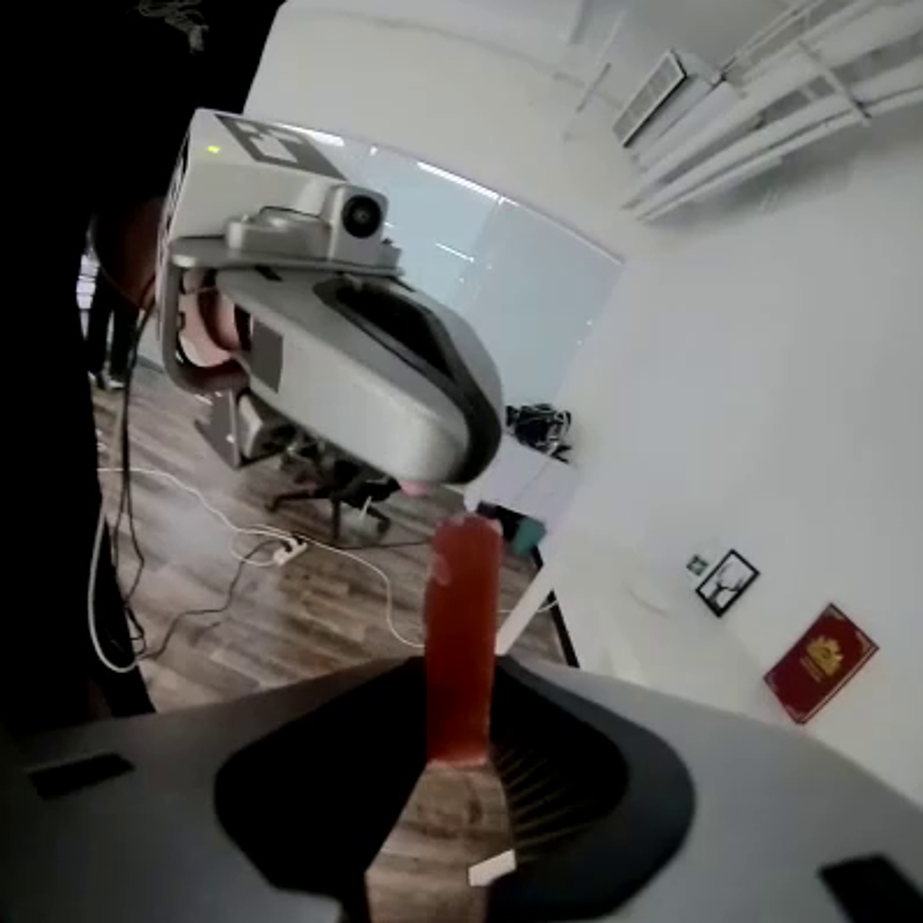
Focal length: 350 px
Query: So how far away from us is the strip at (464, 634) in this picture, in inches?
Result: 3.7 in from the camera.
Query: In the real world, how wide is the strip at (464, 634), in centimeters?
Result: Close to 2.0 cm.
